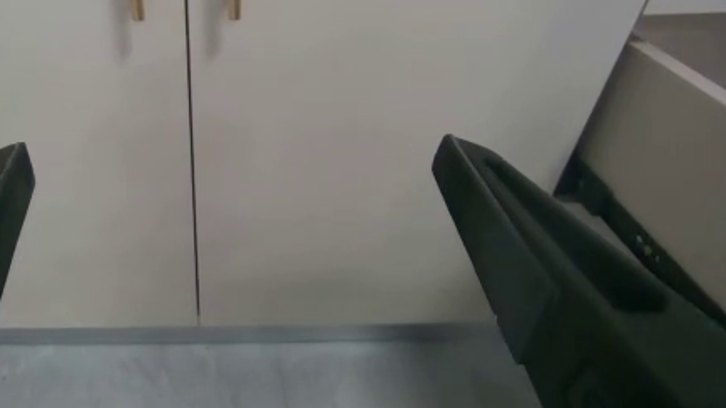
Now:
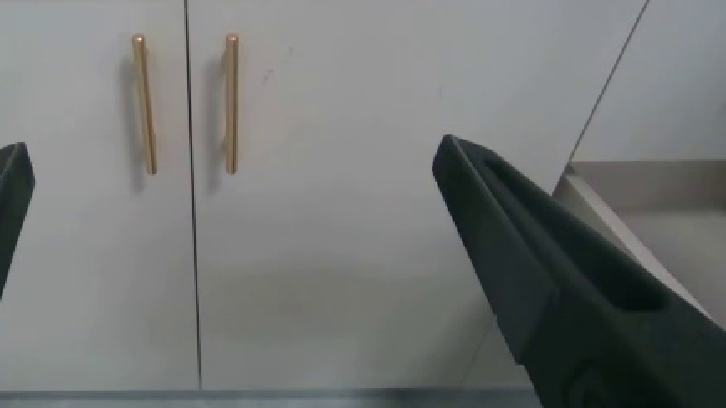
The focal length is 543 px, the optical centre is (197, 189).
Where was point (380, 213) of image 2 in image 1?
[409, 88]
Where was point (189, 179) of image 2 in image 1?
[184, 39]
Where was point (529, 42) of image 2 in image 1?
out of view
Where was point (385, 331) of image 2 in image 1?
[409, 251]
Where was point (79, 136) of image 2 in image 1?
out of view
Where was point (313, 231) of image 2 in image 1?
[330, 113]
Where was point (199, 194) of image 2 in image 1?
[196, 60]
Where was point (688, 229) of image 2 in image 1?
out of view
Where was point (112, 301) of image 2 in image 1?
[96, 208]
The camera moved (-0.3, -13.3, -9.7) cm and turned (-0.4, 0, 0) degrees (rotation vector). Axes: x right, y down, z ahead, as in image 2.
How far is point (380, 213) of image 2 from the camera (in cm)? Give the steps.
Same point in image 1: (409, 88)
Lens distortion: small
With the camera's turn undone = (409, 88) rotated by (0.4, 0, 0) degrees = (409, 84)
Disparity in y = 84 − 213 = -129 px
Pixels from centre = 84 − 189 = -105 px
Depth = (focal length × move down − pixels from centre × move ahead) / disparity = (543 × (-13.3) − (-105) × (-9.7)) / (-129) = (-7221.9 − 1018.5) / (-129) = -8240.4 / (-129) = 63.9 cm
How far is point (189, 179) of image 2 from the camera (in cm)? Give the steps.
Same point in image 1: (184, 39)
Lens distortion: small
With the camera's turn undone = (184, 39) rotated by (0.4, 0, 0) degrees = (184, 35)
Disparity in y = 35 − 179 = -144 px
Pixels from centre = 35 − 189 = -154 px
Depth = (focal length × move down − pixels from centre × move ahead) / disparity = (543 × (-13.3) − (-154) × (-9.7)) / (-144) = (-7221.9 − 1493.8) / (-144) = -8715.7 / (-144) = 60.5 cm
